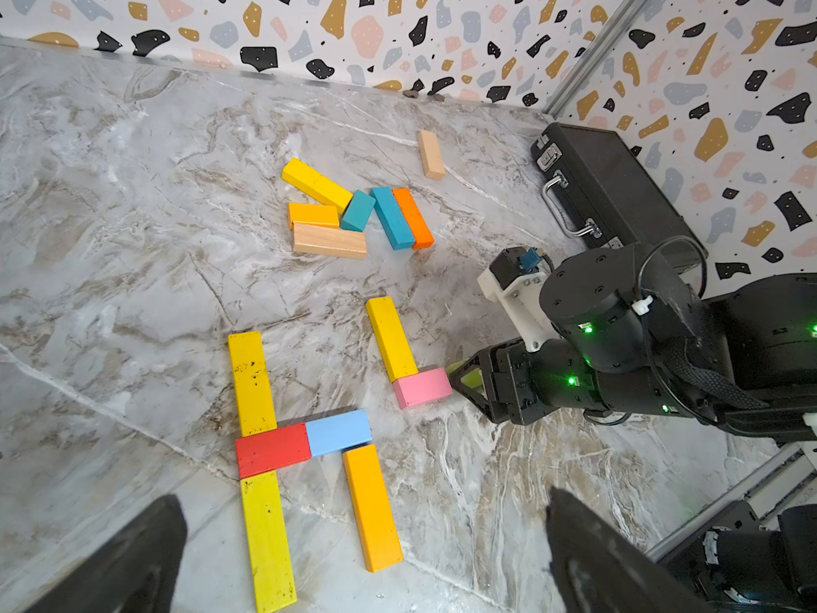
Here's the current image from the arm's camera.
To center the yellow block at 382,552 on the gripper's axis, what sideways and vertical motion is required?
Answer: 1.6cm right / 22.2cm down
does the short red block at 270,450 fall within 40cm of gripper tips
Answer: yep
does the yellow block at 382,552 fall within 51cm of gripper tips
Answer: yep
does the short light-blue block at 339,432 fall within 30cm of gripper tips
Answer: yep
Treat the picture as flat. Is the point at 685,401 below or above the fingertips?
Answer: above
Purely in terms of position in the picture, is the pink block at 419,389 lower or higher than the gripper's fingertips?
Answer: higher
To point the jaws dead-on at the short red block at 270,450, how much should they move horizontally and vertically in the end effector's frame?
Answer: 7.9cm left / 15.6cm down
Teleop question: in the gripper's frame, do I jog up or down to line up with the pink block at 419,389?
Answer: down
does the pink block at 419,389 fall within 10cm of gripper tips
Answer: nope
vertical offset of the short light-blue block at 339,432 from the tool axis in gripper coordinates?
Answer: 16.3cm down
